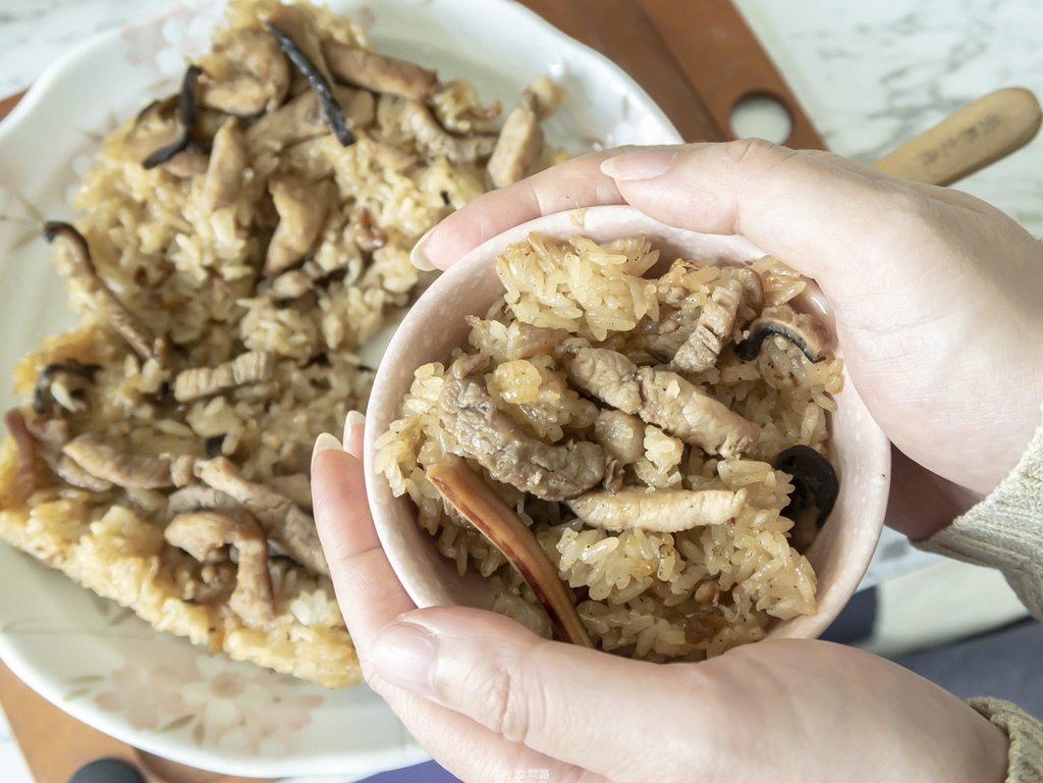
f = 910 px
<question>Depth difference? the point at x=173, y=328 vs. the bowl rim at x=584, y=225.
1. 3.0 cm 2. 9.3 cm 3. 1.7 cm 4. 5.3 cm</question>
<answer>2</answer>
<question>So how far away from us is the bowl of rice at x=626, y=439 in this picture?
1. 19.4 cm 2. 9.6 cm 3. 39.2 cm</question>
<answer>1</answer>
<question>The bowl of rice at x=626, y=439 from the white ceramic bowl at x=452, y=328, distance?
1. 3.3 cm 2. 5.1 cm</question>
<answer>2</answer>
